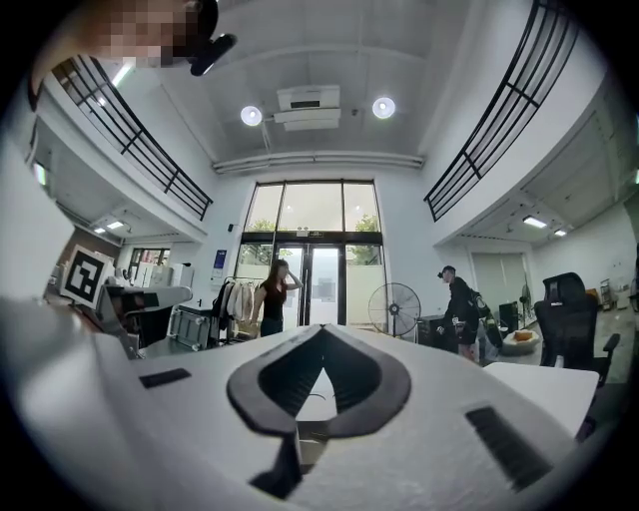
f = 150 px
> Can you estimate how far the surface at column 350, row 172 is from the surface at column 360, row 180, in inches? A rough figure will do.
17 in
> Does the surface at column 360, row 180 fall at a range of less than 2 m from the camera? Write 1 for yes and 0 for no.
0
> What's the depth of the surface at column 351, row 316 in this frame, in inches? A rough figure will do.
123 in
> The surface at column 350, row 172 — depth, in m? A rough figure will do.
4.08 m
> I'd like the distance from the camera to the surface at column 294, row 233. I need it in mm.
3845 mm
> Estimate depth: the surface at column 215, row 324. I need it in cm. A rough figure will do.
275 cm
